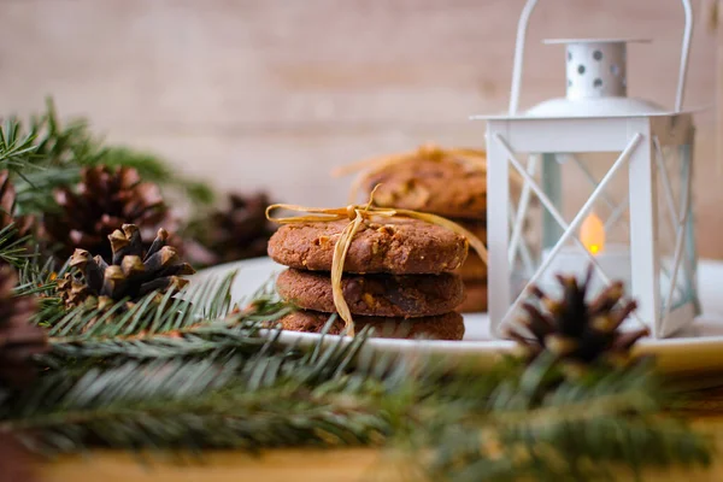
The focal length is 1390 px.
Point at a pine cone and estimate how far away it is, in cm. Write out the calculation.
Position in the image: (579, 324)
Edge pixels: (509, 333), (646, 329)
Span in pixels = √((646 − 509)² + (333 − 329)²) = 137 px
True span ≈ 4.1 cm
Distance from the camera = focal length × true span ÷ span in pixels = 1390 × 4.1 ÷ 137 = 41.6 cm
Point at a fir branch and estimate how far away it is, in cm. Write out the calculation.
Position in the image: (143, 313)
Edge pixels: (50, 333), (228, 297)
Span in pixels = √((228 − 50)² + (333 − 297)²) = 182 px
True span ≈ 5.8 cm
Distance from the camera = focal length × true span ÷ span in pixels = 1390 × 5.8 ÷ 182 = 44.3 cm
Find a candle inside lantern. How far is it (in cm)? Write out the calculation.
Position in the image: (581, 259)
Edge pixels: (542, 275), (629, 250)
Span in pixels = √((629 − 542)² + (275 − 250)²) = 91 px
True span ≈ 3.7 cm
Distance from the camera = focal length × true span ÷ span in pixels = 1390 × 3.7 ÷ 91 = 56.5 cm
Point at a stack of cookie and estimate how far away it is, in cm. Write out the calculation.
Position in the image: (375, 276)
Edge pixels: (269, 254), (462, 288)
Span in pixels = √((462 − 269)² + (288 − 254)²) = 196 px
True span ≈ 7.1 cm
Distance from the camera = focal length × true span ÷ span in pixels = 1390 × 7.1 ÷ 196 = 50.4 cm
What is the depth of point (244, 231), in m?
0.762
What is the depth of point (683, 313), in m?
0.552
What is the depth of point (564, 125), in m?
0.531
